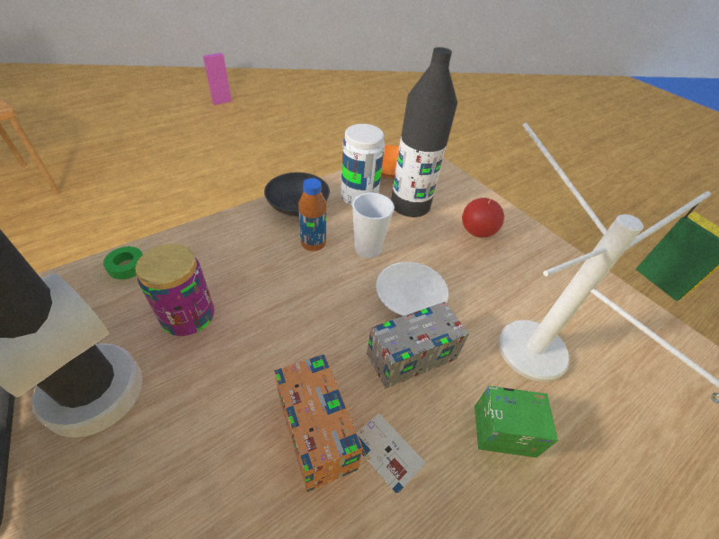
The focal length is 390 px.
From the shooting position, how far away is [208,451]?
492 mm

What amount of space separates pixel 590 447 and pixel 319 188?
54.8 cm

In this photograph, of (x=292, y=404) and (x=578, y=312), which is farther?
(x=578, y=312)

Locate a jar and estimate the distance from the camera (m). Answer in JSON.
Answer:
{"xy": [175, 288], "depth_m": 0.523}

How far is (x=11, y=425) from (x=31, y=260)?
5.499ft

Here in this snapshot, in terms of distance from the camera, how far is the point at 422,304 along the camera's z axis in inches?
26.33

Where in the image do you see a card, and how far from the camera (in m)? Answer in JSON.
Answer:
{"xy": [389, 453], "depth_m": 0.505}

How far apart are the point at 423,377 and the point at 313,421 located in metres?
0.201

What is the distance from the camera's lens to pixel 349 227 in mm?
793

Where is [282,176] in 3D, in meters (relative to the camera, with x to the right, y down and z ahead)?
(-0.164, -0.198, 0.836)

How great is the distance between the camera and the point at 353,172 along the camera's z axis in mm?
773

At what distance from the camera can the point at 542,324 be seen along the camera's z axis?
570mm

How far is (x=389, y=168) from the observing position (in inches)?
37.04

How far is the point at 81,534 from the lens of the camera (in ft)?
1.397

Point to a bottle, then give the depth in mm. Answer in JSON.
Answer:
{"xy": [312, 216], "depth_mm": 678}

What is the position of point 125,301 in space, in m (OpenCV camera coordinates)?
(-0.379, 0.052, 0.635)

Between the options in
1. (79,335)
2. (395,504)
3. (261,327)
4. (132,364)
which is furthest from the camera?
(261,327)

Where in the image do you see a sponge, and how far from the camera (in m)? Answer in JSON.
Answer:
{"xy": [683, 257], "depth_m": 0.547}

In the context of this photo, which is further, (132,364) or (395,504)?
(132,364)

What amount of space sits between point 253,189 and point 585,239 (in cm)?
187.4

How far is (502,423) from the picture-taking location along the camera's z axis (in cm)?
47.6
